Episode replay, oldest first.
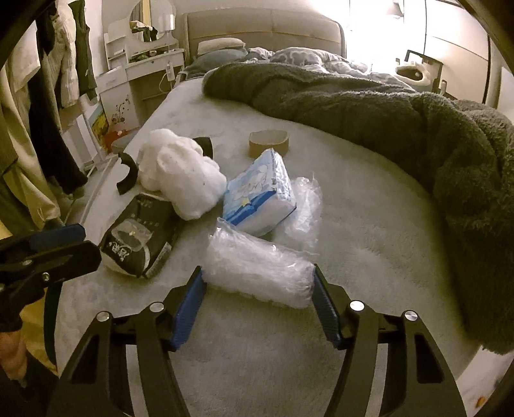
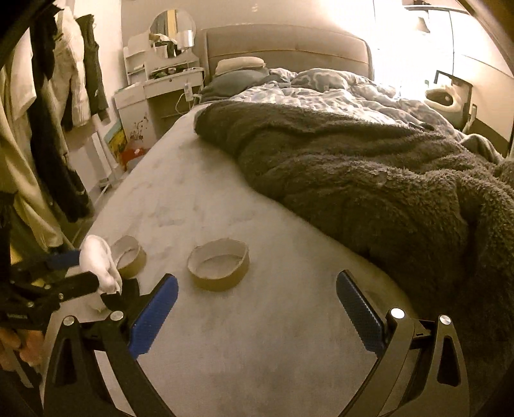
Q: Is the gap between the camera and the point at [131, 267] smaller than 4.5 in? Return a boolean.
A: False
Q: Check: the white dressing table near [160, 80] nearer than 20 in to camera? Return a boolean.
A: False
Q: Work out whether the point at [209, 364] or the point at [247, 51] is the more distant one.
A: The point at [247, 51]
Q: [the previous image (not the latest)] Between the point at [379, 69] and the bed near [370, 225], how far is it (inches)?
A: Approximately 91.0 in
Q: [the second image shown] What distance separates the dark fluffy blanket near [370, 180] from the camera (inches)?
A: Approximately 5.8 in
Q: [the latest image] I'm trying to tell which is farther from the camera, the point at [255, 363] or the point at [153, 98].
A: The point at [153, 98]
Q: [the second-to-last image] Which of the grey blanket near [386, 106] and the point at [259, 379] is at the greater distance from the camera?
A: The grey blanket near [386, 106]
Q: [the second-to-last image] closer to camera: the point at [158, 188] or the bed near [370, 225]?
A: The bed near [370, 225]
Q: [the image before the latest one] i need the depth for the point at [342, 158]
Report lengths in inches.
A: Approximately 8.8 in
